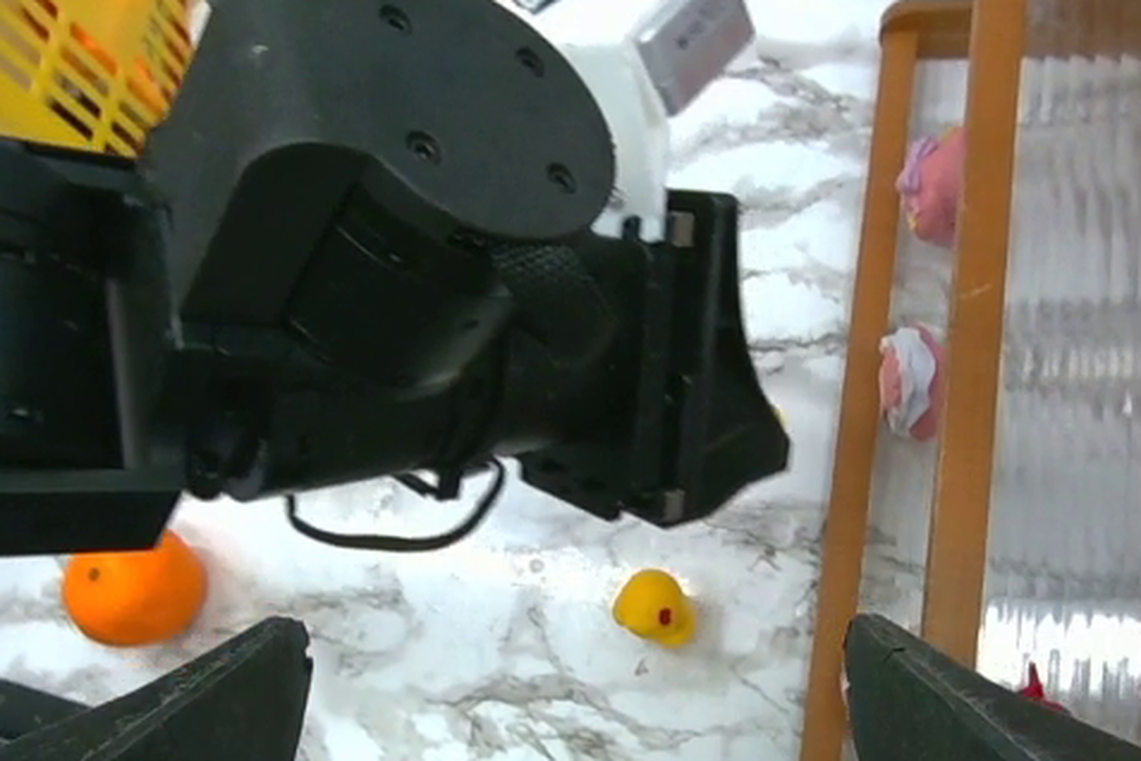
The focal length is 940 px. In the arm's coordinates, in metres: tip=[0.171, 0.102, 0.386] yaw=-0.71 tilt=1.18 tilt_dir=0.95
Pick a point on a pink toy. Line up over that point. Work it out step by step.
Pink toy: at (929, 185)
Going straight down, the gripper lands at: (755, 755)
Gap right in the picture ~ 0.111 m
Gap up in the picture ~ 0.277 m
Picture right, in the arm's axes = (cos(yaw), sin(yaw)) = (cos(-0.71), sin(-0.71)) = (0.758, -0.652)
Picture up, in the arm's axes = (-sin(yaw), cos(yaw)) = (0.652, 0.758)
Move = gap right * picture right + gap up * picture up = 0.111 * (0.758, -0.652) + 0.277 * (0.652, 0.758) = (0.265, 0.138) m
Target = tip + move = (0.171, 0.102) + (0.265, 0.138) = (0.436, 0.240) m
Length of the move = sqrt(0.265**2 + 0.138**2) = 0.299 m
Lined up before the move (within 0.02 m)? 0.299 >= 0.02, so no
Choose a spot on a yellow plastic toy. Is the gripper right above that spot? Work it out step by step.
Yellow plastic toy: at (654, 606)
Going straight down, the gripper lands at: (755, 755)
Gap right in the picture ~ -0.042 m
Gap up in the picture ~ 0.072 m
Picture right, in the arm's axes = (cos(yaw), sin(yaw)) = (cos(-0.71), sin(-0.71)) = (0.758, -0.652)
Picture up, in the arm's axes = (-sin(yaw), cos(yaw)) = (0.652, 0.758)
Move = gap right * picture right + gap up * picture up = -0.042 * (0.758, -0.652) + 0.072 * (0.652, 0.758) = (0.015, 0.082) m
Target = tip + move = (0.171, 0.102) + (0.015, 0.082) = (0.186, 0.184) m
Length of the move = sqrt(0.015**2 + 0.082**2) = 0.083 m
Lined up (within 0.02 m)? 0.083 >= 0.02, so no
